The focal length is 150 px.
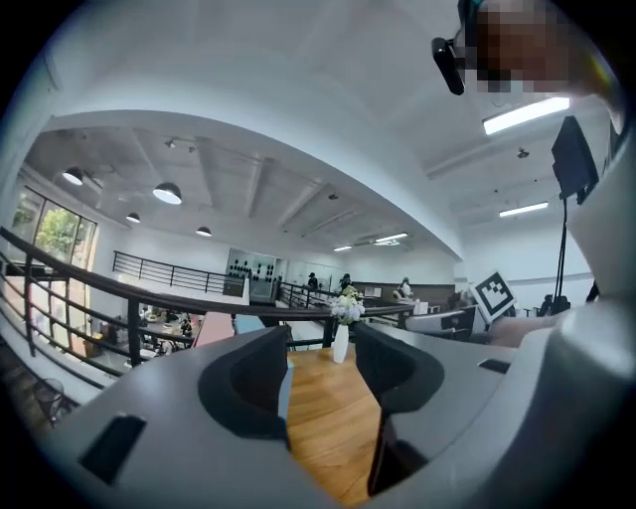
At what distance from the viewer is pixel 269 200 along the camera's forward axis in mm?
4689

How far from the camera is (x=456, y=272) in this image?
12.013 ft

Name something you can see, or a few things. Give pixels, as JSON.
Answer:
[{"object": "blue panel", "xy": [284, 383]}, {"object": "pink panel", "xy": [215, 327]}]

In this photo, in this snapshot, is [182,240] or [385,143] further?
[182,240]

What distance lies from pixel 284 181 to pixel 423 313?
4.252 metres

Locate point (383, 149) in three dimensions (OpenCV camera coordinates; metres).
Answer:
(0.838, -1.368, 1.660)

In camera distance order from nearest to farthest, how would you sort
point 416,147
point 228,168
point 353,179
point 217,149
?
point 353,179, point 416,147, point 217,149, point 228,168

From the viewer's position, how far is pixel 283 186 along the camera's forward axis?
156.08 inches

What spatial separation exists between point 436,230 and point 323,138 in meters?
2.402

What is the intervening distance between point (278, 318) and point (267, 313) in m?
0.079

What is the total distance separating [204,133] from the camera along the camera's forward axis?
2.563 ft

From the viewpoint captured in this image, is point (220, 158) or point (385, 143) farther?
point (220, 158)

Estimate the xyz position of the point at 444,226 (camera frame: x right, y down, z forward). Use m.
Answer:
(2.629, -0.573, 2.593)

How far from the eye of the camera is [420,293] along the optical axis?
15.473 ft

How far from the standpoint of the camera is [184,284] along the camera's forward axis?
470.7 cm

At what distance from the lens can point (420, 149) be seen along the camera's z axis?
210.0 cm

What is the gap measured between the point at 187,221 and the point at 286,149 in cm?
628.1

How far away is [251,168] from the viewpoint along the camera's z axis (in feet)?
10.593
